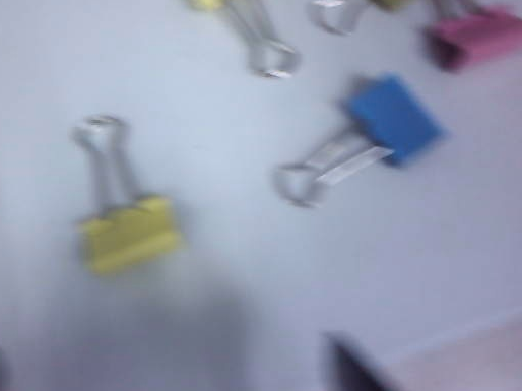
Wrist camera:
Operator: Suppose the image were accidentally flipped horizontally. Would the blue binder clip @ x=392, y=119 then show up to the left or right of the yellow binder clip @ x=128, y=236? Answer in JSON.
Robot: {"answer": "left"}
Operator: If you edit the photo so the yellow binder clip @ x=128, y=236 and the pink binder clip @ x=477, y=36 trade places, would the pink binder clip @ x=477, y=36 then be on the left or right of the yellow binder clip @ x=128, y=236? Answer in JSON.
Robot: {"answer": "left"}
Operator: Suppose a light puff of air blows the pink binder clip @ x=477, y=36 slightly toward the camera's left. Do the pink binder clip @ x=477, y=36 and the blue binder clip @ x=392, y=119 end up further apart or closer together? Answer in JSON.
Robot: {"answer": "closer together"}
